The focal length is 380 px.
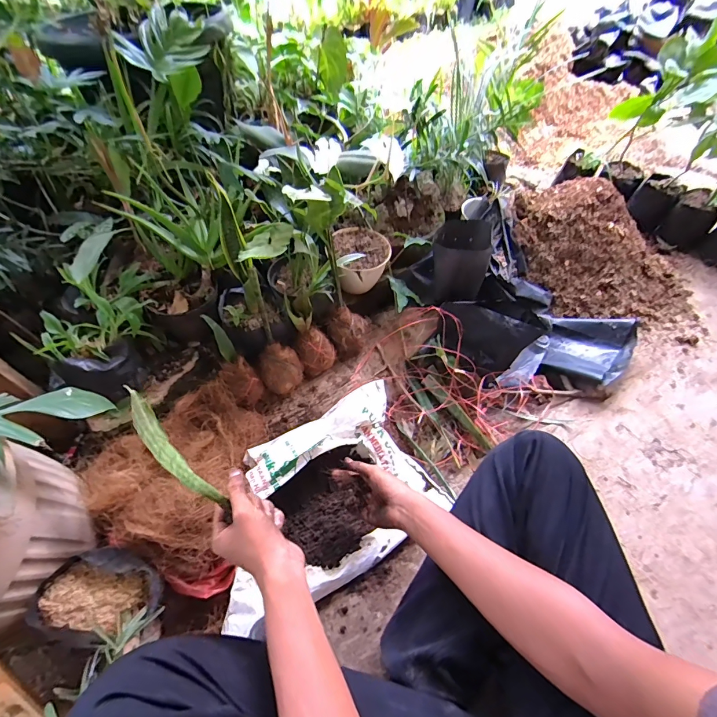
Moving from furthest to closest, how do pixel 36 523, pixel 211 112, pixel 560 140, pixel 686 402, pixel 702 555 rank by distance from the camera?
1. pixel 560 140
2. pixel 211 112
3. pixel 686 402
4. pixel 702 555
5. pixel 36 523

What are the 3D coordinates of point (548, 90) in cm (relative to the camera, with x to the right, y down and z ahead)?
(82.1, -116.0, 166.2)

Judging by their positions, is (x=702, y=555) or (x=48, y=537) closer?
(x=48, y=537)

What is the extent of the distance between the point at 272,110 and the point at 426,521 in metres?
1.060

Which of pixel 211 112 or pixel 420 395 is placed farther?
pixel 211 112

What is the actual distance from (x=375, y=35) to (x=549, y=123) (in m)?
0.821

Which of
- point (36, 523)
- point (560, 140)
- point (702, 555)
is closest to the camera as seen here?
point (36, 523)

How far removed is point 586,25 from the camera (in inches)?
73.08

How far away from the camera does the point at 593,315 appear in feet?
3.143

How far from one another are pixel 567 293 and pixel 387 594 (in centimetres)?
79.9

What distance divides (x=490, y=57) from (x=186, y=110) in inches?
32.03

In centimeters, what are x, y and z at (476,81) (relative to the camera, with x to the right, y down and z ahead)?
(32.3, -75.6, 104.7)

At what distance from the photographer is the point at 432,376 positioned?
0.893 meters

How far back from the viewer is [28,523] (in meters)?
0.496

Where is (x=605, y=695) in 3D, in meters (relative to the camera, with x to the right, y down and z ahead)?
(0.217, 0.296, 0.337)

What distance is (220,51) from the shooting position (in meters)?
0.989

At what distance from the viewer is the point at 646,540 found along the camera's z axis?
25.57 inches

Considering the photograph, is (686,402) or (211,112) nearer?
(686,402)

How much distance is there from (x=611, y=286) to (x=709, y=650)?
2.344ft

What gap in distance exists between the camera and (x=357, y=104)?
1.257 metres

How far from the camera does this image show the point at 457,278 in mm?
845

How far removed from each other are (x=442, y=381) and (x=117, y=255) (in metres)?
0.776

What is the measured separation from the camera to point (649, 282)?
95.1 cm
